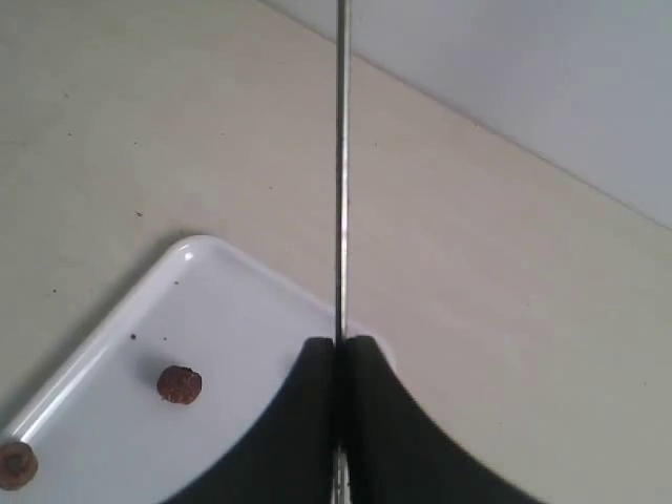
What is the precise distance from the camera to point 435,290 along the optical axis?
42.5 centimetres

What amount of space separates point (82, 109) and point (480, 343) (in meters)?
0.384

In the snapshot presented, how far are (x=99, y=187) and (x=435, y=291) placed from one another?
0.282 m

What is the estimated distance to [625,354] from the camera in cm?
42.9

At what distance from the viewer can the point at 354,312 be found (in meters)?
0.402

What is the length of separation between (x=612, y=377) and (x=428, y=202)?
204mm

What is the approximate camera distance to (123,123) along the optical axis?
1.467 ft

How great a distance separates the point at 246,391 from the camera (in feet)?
1.166

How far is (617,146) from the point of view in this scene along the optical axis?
497mm

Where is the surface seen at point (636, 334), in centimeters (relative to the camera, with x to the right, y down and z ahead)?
(25.5, 8.6, 44.1)

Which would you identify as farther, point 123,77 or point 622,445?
point 123,77

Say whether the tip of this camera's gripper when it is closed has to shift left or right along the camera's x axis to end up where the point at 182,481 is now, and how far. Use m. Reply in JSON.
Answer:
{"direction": "left", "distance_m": 0.095}

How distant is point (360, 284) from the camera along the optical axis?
416 mm

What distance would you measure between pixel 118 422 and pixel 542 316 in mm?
329

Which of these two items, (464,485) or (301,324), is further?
(301,324)

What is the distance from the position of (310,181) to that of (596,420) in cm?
29.6

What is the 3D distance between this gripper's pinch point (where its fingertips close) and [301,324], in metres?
0.269

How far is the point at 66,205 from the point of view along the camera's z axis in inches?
15.73

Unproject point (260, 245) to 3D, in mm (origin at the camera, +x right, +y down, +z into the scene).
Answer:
(-59, 10, 415)

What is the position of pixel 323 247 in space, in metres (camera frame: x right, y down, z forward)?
(-0.009, 0.012, 0.425)

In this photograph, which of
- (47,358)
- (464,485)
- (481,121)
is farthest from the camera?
(481,121)

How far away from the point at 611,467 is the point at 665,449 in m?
0.051

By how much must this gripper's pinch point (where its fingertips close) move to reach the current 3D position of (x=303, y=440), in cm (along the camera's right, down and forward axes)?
(-0.6, -0.3, -4.4)

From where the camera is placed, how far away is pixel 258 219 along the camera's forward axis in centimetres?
42.6

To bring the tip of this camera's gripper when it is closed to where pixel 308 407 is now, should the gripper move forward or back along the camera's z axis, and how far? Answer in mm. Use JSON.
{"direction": "back", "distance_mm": 35}

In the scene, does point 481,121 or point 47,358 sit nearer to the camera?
point 47,358

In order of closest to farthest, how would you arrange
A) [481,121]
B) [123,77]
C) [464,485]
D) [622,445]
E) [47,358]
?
[464,485]
[47,358]
[622,445]
[123,77]
[481,121]
